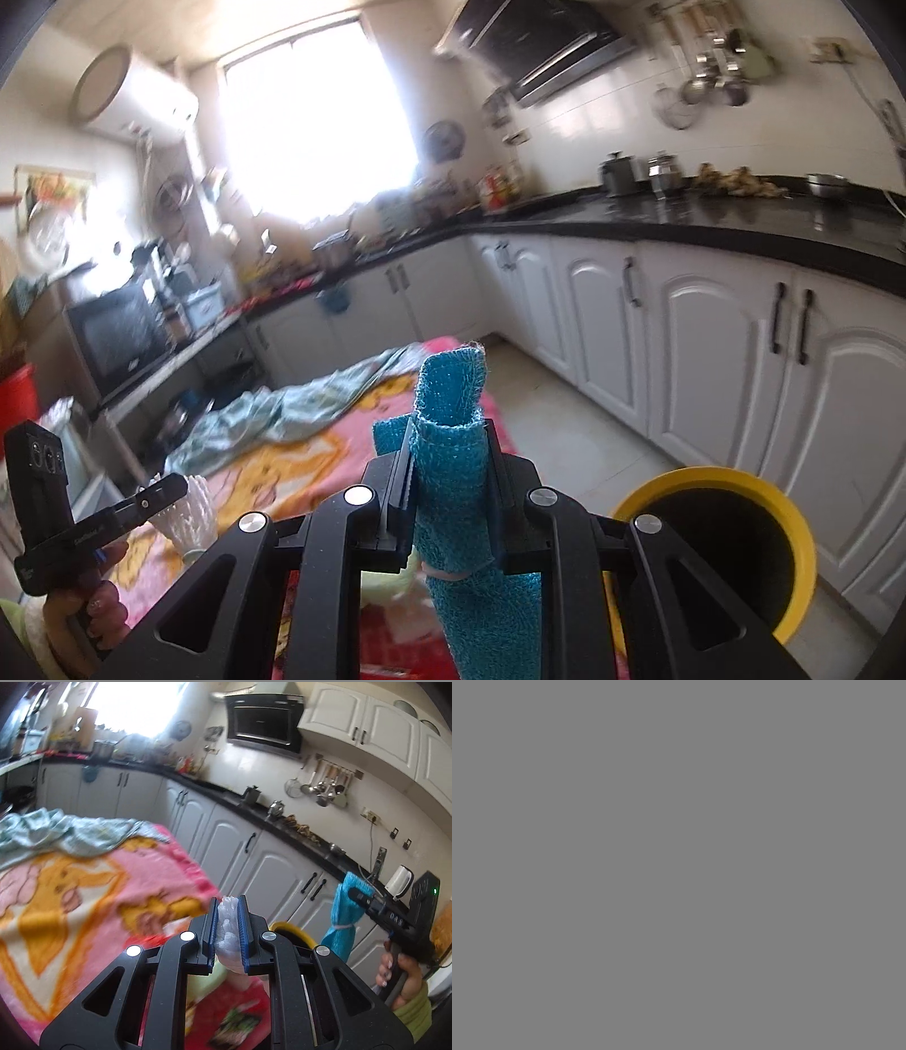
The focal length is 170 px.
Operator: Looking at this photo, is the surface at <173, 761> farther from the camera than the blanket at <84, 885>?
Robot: Yes
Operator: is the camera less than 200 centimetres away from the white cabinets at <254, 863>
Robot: Yes
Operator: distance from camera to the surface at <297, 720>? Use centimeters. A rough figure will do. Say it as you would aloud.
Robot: Ninety-four centimetres
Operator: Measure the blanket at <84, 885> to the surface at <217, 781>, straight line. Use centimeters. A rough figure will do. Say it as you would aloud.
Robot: One hundred eighty-four centimetres
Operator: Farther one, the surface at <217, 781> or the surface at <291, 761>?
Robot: The surface at <217, 781>
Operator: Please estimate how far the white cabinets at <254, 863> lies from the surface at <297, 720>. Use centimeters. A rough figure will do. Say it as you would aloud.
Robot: One hundred twenty centimetres
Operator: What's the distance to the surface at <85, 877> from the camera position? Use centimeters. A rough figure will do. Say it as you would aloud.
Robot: Thirty-one centimetres
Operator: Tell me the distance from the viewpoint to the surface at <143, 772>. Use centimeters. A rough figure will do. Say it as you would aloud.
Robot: One hundred thirty-seven centimetres
